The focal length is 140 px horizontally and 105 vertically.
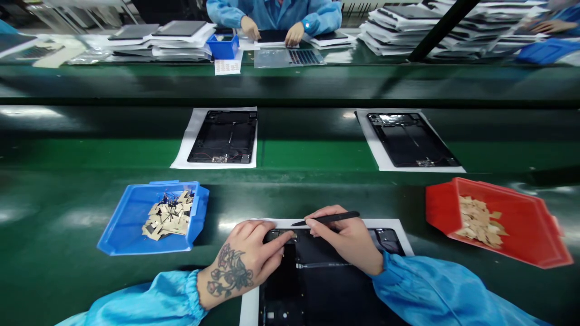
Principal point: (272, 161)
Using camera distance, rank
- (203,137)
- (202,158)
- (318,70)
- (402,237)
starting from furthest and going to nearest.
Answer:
(318,70)
(203,137)
(202,158)
(402,237)

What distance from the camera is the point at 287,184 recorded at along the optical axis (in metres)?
0.316

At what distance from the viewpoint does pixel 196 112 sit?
0.454 metres

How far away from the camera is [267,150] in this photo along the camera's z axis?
0.383 meters

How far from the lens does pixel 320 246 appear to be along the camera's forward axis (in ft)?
0.815

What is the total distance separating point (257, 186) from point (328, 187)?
0.504 feet

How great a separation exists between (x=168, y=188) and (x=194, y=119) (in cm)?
27.6

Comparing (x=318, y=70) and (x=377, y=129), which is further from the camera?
(x=318, y=70)

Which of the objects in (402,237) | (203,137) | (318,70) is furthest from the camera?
(318,70)

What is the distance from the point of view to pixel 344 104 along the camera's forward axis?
1.256 metres

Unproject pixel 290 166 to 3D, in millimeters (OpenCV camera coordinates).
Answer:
(45, 15, 350)

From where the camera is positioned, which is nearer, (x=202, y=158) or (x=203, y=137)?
(x=202, y=158)

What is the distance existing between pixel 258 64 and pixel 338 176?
0.669 metres

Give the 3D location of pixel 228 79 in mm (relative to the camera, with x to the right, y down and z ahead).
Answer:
(-221, -555, 726)

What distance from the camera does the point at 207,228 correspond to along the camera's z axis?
27.0 cm

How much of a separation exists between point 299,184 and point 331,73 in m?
0.875

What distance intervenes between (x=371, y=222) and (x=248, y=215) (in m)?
0.236

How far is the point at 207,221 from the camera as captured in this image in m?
0.278

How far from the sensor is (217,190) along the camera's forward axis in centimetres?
31.2

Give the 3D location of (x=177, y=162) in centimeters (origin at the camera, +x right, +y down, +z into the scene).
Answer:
(-23.1, 0.1, 35.1)

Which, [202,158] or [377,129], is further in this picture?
[377,129]

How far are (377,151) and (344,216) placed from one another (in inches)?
10.75

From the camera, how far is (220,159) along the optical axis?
14.13 inches
